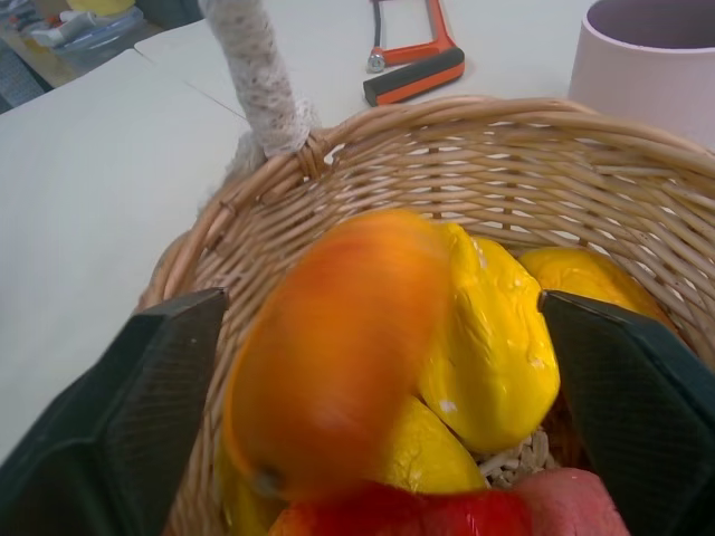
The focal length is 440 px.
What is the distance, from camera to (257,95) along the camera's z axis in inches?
5.81

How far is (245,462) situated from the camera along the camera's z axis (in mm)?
113

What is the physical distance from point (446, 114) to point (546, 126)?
0.131ft

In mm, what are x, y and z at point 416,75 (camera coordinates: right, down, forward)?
(52, -155, 354)

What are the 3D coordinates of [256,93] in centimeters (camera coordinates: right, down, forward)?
(-3.2, -5.8, 14.7)

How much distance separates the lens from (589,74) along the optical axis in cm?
24.7

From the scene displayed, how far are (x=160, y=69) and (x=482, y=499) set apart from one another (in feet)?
1.876

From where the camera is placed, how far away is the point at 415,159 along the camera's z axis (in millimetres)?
197

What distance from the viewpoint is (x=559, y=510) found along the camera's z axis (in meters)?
0.122

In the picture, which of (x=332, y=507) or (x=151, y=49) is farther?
(x=151, y=49)

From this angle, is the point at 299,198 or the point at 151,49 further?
the point at 151,49

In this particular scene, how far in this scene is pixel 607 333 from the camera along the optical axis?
7.5cm

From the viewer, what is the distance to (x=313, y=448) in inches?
3.90

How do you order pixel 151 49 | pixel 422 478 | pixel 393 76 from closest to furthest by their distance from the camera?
pixel 422 478
pixel 393 76
pixel 151 49

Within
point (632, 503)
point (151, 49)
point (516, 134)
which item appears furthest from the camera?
point (151, 49)

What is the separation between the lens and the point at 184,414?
3.02 inches

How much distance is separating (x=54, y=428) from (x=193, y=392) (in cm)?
2.7

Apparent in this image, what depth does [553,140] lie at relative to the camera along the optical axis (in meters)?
0.177

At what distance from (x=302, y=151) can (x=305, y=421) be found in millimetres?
108

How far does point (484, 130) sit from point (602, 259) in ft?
0.238

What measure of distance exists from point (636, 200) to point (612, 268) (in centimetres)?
2.8

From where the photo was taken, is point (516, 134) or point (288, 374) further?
point (516, 134)

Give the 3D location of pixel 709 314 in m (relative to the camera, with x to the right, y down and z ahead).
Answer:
(0.126, 0.016, 0.153)
